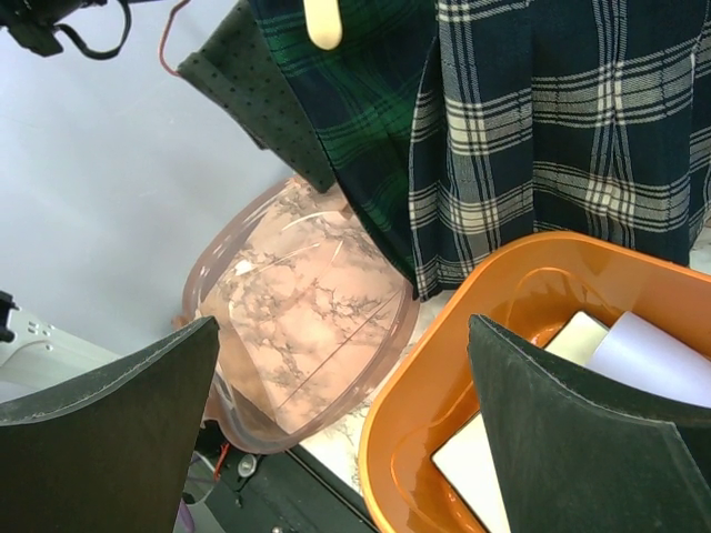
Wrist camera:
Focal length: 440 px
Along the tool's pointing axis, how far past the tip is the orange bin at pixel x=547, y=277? 17.4 cm
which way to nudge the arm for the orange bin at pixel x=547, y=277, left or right right
